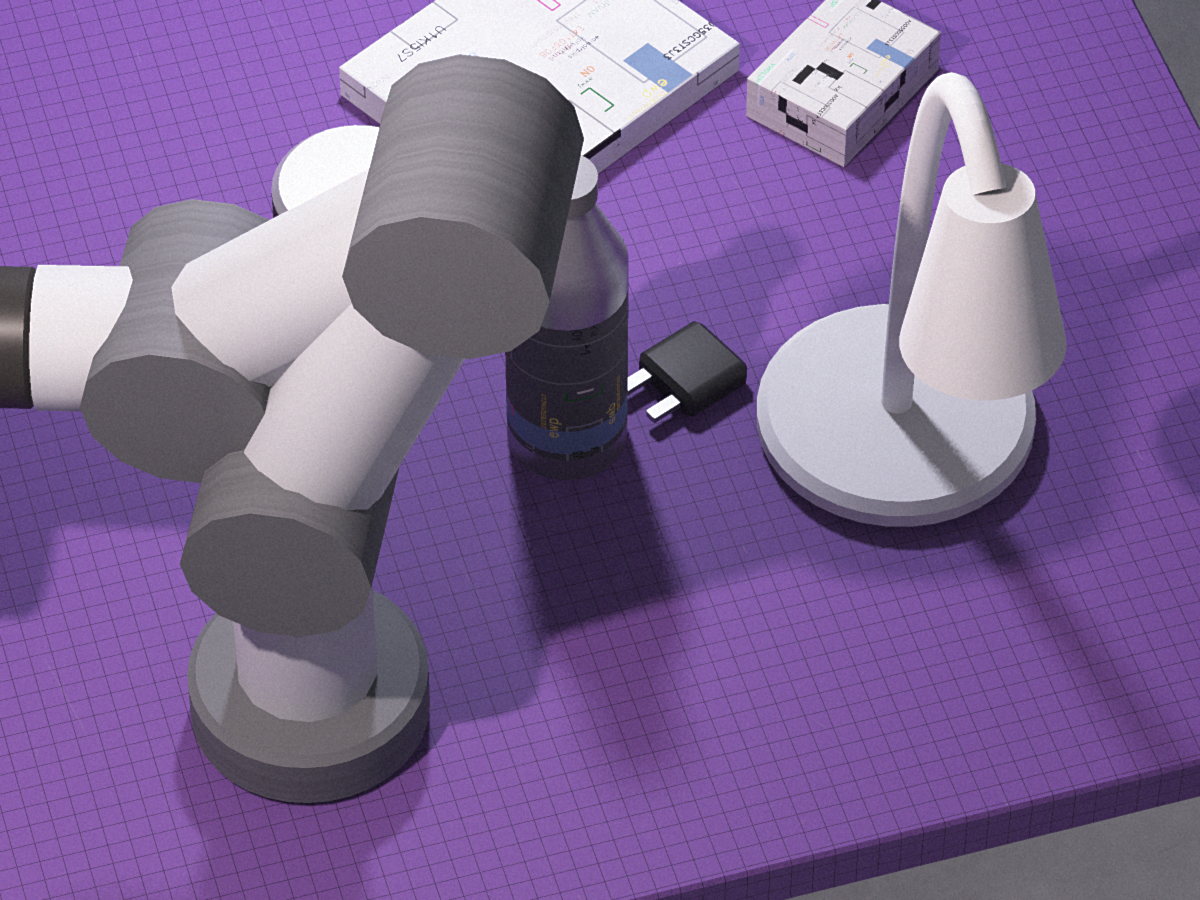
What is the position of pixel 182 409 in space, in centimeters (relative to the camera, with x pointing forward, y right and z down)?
(219.7, -18.1, -1.8)

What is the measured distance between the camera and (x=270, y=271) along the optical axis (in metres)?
2.132

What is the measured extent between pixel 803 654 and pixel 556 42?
40.1cm

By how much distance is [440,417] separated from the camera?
8.136 feet

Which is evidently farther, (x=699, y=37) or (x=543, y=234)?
(x=699, y=37)

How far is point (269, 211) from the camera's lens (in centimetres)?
256.8

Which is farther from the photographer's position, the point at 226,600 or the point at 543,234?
the point at 226,600

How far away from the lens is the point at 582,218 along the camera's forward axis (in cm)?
233.9

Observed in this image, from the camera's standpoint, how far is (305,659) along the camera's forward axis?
2.280m

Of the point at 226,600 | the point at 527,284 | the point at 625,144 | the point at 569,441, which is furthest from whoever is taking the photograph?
the point at 625,144

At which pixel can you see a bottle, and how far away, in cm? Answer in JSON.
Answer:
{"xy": [575, 352], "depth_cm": 238.2}

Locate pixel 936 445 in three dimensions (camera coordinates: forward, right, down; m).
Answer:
(2.445, 0.163, -0.002)

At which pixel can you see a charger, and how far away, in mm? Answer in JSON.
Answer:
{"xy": [688, 371], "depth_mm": 2477}

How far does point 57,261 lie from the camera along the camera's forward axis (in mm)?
2546

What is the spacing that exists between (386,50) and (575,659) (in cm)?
39.3

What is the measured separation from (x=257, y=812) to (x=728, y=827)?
0.217 metres

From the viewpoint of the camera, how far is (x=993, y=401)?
8.080 feet

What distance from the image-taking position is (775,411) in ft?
8.067

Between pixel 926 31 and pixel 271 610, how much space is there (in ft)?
1.863
